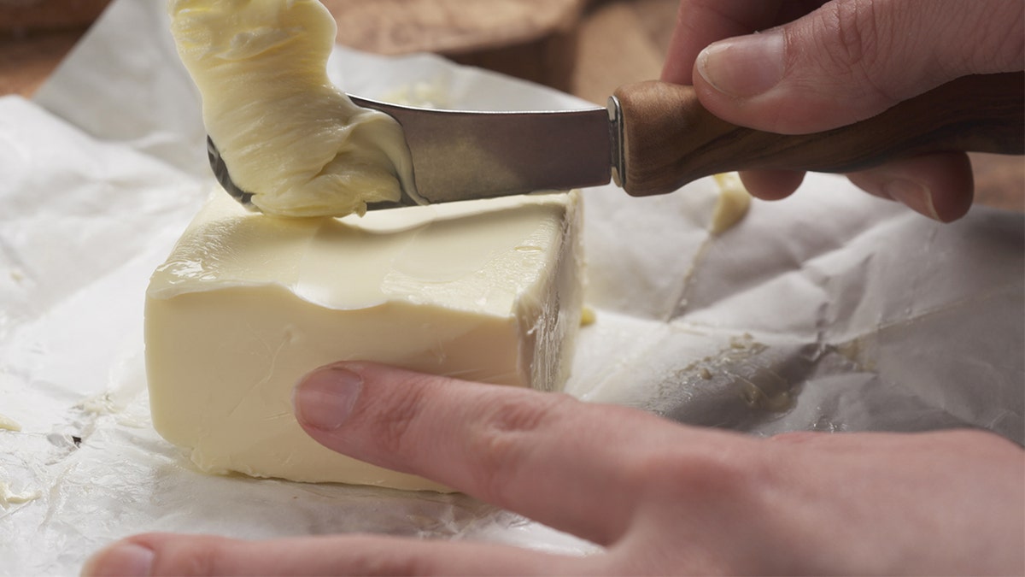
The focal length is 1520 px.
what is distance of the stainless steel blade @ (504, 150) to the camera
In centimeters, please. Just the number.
30.2
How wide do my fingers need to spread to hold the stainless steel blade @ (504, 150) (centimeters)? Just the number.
1.6
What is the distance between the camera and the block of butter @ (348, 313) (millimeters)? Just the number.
276
